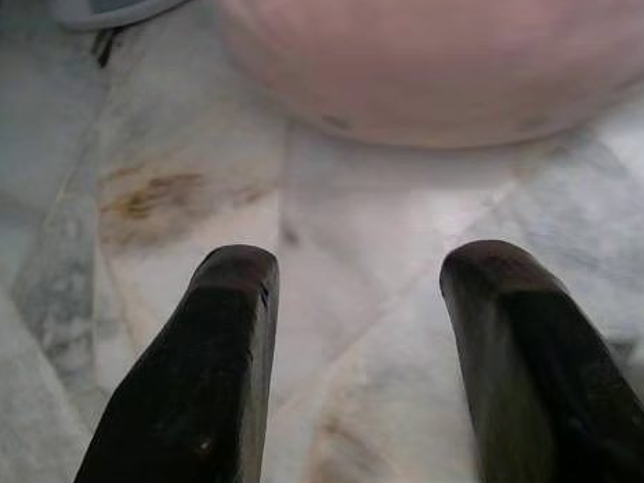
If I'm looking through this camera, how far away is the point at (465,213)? The z-distance from the camera to the point at (465,213) is 63.2 cm.
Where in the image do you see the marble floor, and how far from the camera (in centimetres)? (433,249), 63.7 cm
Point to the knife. This image doesn't seem to have a knife in it.
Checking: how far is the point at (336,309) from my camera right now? From the lens, the point at (336,309) is about 65.5 cm away.
